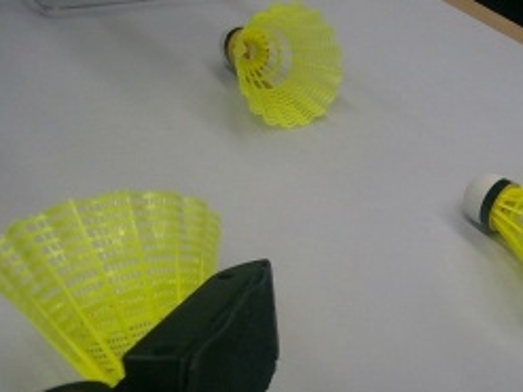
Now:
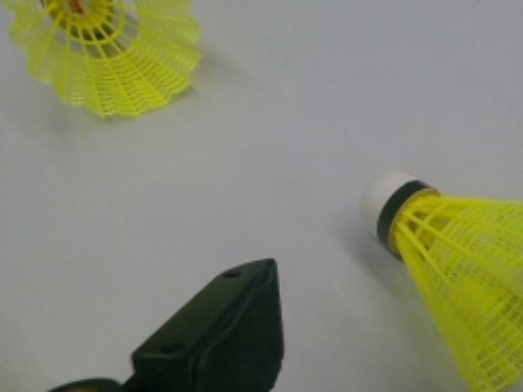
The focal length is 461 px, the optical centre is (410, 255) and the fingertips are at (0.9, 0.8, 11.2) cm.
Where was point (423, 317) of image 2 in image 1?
[512, 276]
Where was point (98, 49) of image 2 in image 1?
[259, 83]
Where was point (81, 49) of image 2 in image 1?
[249, 81]
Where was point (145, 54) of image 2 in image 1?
[292, 88]
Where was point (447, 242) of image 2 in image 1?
out of view
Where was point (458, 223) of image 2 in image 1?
out of view
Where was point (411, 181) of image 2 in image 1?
[501, 178]
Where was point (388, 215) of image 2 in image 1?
[489, 202]
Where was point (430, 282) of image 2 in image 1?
out of view
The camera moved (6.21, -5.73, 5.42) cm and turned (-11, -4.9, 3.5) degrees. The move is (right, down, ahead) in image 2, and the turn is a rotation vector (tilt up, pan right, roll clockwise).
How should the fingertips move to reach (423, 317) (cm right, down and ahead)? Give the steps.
Same point in image 1: (512, 276)
Lens distortion: small
Without the rotation = (512, 276) rotated by (11, 4.9, -3.5) degrees = (554, 179)
Disparity in y = 179 - 317 = -138 px
Pixels from centre = 179 - 255 = -76 px
Depth = (focal length * move down - pixels from centre * move ahead) / disparity = (461 * (-5.73) - (-76) * 5.42) / (-138) = (-2641.53 - (-411.92)) / (-138) = -2229.61 / (-138) = 16.2 cm
Right of the camera = (x - centre x) * depth / focal length = (423 - 410) * 16.2 / 461 = 0.5 cm
Down from the camera = (y - centre y) * depth / focal length = (317 - 255) * 16.2 / 461 = 2.2 cm
From the fingertips = (right, down, depth) - fingertips = (0.5, 2.2, 16.2) - (0.9, 0.8, 11.2) = (-0.4, 1.4, 5.0) cm
Between the fingers? no
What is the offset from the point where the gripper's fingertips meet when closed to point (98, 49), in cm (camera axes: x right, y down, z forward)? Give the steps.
Same point in image 1: (259, 83)
Lens distortion: small
Without the rotation = (259, 83) rotated by (11, 4.9, -3.5) degrees = (276, -11)
Disparity in x = 276 - 98 = 178 px
Pixels from centre = 276 - 410 = -134 px
Depth = (focal length * move right - pixels from centre * move ahead) / disparity = (461 * 6.21 - (-134) * 5.42) / 178 = (2862.81 - (-726.28)) / 178 = 3589.09 / 178 = 20.2 cm
Right of the camera = (x - centre x) * depth / focal length = (98 - 410) * 20.2 / 461 = -13.7 cm
Down from the camera = (y - centre y) * depth / focal length = (49 - 255) * 20.2 / 461 = -9.0 cm
From the fingertips = (right, down, depth) - fingertips = (-13.7, -9.0, 20.2) - (0.9, 0.8, 11.2) = (-14.6, -9.8, 9.0) cm
Between the fingers? no
